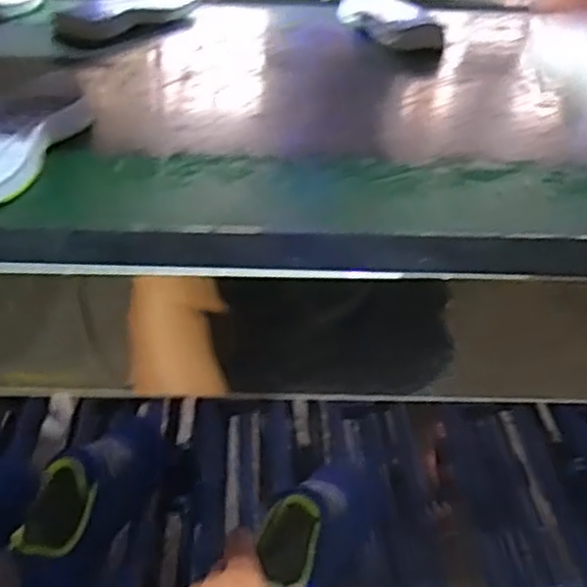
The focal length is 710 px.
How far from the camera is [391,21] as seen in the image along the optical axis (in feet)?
2.630

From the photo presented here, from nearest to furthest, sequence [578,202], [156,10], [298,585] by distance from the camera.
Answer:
[578,202]
[298,585]
[156,10]

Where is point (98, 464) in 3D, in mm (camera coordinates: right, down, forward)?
(-179, 156, 642)

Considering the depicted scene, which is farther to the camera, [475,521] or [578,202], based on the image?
[475,521]

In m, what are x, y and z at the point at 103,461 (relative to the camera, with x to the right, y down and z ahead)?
(-0.176, 0.154, 0.648)

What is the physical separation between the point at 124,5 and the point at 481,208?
543mm

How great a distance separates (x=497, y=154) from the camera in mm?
535

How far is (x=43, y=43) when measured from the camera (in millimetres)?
730

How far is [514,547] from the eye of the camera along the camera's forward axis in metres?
0.714

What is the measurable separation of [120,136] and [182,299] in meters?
0.152

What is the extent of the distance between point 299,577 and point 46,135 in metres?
0.399

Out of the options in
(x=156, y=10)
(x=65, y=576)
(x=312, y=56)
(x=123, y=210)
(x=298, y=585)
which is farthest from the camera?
(x=156, y=10)

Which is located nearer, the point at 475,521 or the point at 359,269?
the point at 359,269

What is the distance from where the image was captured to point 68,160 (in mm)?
500

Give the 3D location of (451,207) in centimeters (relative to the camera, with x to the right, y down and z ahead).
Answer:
(10.5, -5.8, 48.9)

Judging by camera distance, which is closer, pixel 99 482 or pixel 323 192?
pixel 323 192

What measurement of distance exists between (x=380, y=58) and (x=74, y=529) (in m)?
0.533

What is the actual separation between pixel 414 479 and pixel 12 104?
52.5 centimetres

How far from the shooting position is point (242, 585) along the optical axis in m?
0.515

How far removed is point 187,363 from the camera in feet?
2.013

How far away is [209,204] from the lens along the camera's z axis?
0.453 metres

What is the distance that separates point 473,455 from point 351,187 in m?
0.381

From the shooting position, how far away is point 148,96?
0.613 metres
